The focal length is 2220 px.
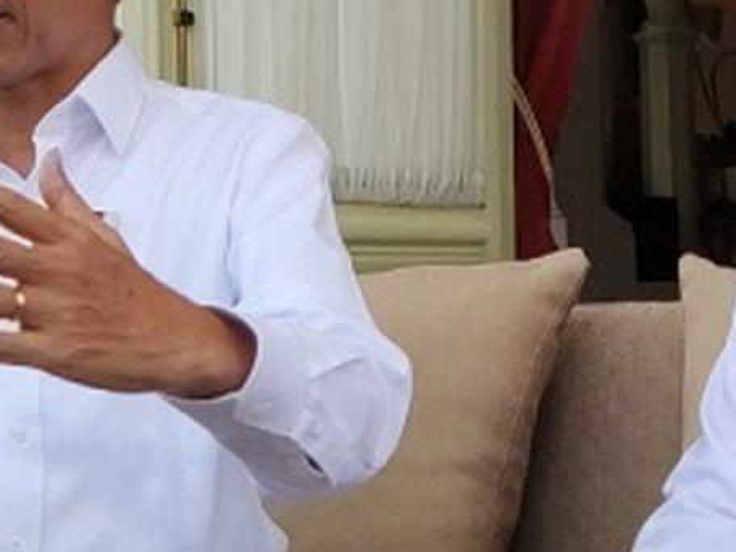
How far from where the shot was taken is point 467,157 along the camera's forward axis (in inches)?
146

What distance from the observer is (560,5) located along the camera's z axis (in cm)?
397

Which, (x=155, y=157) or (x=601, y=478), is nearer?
(x=155, y=157)

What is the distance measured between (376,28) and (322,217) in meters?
1.96

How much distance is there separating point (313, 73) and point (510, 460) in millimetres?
1460

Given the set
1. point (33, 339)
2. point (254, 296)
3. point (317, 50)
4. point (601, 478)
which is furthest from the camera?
point (317, 50)

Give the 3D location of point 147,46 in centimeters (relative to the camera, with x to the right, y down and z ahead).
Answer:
(-31, -32, 313)

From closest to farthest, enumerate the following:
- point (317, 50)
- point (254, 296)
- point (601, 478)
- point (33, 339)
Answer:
point (33, 339)
point (254, 296)
point (601, 478)
point (317, 50)

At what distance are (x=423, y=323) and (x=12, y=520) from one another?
0.63m

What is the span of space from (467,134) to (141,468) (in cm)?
216

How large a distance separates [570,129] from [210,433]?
193 inches

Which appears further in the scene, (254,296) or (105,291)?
(254,296)

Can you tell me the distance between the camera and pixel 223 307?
1444 mm

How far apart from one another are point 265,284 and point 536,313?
0.60 m

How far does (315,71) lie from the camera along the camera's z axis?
3.45 m

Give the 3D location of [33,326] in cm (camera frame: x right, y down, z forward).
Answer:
(-19, 3, 127)

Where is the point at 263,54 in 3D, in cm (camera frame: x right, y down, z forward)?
(-16, -34, 336)

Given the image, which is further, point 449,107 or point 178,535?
point 449,107

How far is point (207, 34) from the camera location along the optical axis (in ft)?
10.7

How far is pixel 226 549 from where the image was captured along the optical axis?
1.63 m

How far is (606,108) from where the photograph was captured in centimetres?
662

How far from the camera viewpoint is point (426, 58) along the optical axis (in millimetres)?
3653

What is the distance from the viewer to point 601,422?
216 cm
